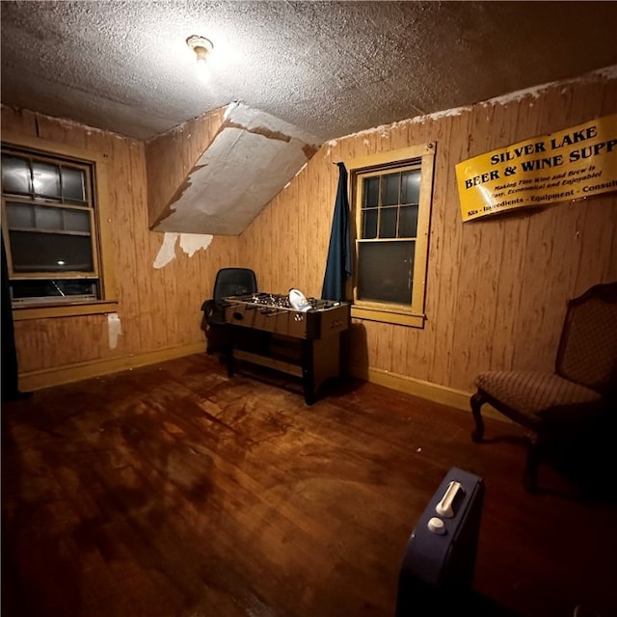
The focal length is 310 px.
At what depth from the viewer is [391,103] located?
2.46m

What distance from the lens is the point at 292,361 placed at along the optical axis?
3.27 meters

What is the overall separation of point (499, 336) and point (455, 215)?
3.41 feet

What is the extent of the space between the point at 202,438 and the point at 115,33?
96.5 inches

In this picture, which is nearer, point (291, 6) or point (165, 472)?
point (291, 6)

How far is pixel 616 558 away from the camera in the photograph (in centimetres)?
133

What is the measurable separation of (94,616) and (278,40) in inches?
106

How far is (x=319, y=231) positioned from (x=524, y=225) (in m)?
1.87

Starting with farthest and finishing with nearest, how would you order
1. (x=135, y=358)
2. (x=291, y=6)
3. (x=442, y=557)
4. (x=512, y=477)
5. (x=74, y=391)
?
(x=135, y=358), (x=74, y=391), (x=512, y=477), (x=291, y=6), (x=442, y=557)

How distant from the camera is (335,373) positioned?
3.08 m

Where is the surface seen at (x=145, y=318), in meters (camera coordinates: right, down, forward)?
(-1.86, 0.12, 3.56)

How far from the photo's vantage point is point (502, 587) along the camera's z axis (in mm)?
1200

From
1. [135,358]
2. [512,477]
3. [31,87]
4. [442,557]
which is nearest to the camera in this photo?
[442,557]

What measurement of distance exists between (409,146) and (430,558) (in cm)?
292

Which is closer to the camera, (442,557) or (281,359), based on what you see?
(442,557)

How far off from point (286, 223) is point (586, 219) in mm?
2717

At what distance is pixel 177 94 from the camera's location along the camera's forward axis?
2346 mm

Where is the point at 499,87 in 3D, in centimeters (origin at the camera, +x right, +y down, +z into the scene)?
(133, -154, 218)

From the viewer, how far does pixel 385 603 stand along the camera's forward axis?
1145mm

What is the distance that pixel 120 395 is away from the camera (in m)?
2.83

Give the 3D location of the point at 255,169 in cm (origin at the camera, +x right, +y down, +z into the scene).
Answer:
(-56, -148, 333)

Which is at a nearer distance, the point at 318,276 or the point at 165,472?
the point at 165,472

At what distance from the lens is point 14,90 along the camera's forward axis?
2.30 meters
